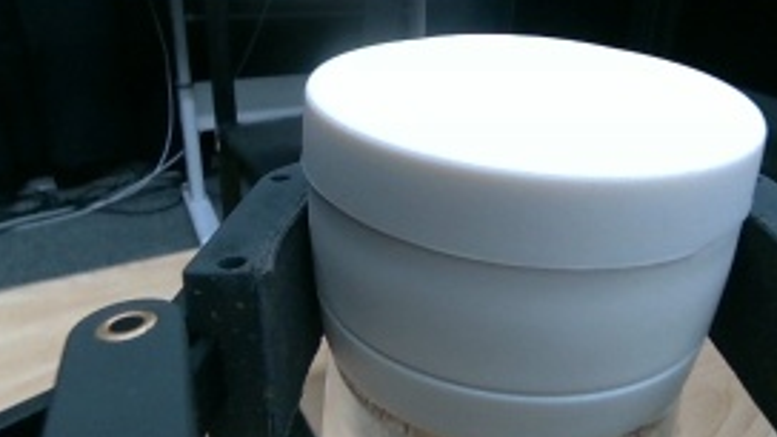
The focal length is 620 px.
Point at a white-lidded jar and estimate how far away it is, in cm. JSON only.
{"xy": [532, 167], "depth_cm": 5.6}
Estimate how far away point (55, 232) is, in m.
1.645
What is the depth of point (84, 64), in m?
1.672
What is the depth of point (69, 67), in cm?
166.1
